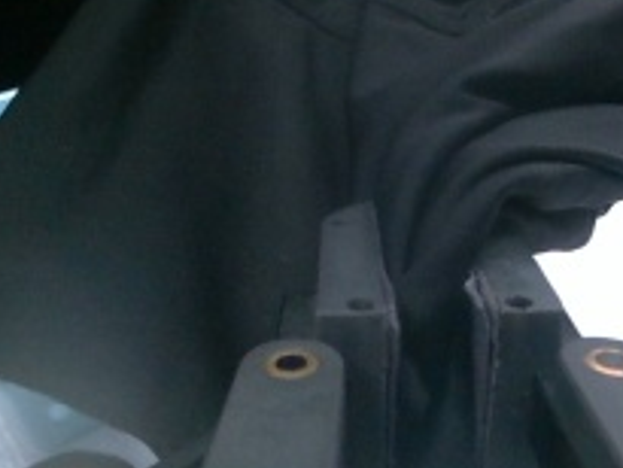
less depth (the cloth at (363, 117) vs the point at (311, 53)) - The cloth at (363, 117)
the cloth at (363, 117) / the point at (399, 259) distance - 0.054m
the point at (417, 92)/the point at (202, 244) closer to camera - The point at (417, 92)
